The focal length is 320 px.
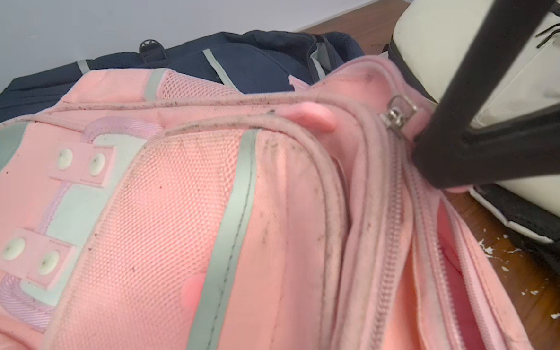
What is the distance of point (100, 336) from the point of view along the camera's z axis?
0.438 ft

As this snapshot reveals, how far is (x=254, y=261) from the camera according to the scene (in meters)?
0.124

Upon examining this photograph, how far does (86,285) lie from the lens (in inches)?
5.74

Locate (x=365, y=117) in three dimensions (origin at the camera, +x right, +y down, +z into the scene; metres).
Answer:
(0.033, -0.020, 0.118)

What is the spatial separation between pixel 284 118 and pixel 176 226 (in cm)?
6.4

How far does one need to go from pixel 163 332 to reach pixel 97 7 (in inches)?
17.89

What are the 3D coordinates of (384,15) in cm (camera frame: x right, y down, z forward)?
(19.2, -26.8, 57.7)

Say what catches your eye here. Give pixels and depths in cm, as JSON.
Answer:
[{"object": "pink fabric backpack", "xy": [121, 263], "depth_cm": 14.5}]

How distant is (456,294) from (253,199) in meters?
0.085

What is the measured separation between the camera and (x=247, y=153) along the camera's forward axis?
0.472ft

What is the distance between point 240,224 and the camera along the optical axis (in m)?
0.132

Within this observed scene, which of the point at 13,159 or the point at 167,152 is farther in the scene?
the point at 13,159

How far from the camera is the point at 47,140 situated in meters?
0.218

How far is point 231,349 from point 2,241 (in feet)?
0.471

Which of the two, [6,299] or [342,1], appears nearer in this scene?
[6,299]

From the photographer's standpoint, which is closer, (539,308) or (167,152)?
(167,152)

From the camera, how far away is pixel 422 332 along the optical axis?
0.096 metres

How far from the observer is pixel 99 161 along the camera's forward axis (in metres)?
0.188
